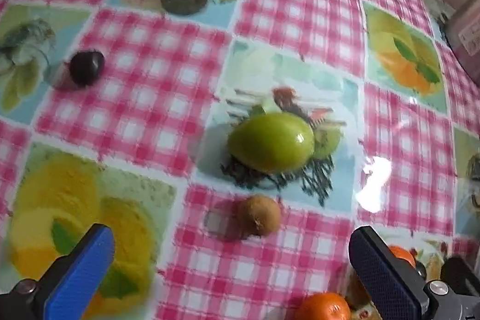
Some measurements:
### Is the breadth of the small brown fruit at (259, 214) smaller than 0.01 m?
No.

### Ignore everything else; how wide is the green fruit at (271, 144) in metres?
About 0.036 m.

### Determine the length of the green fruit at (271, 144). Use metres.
Looks like 0.054 m.

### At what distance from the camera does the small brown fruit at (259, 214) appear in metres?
Its depth is about 0.158 m.

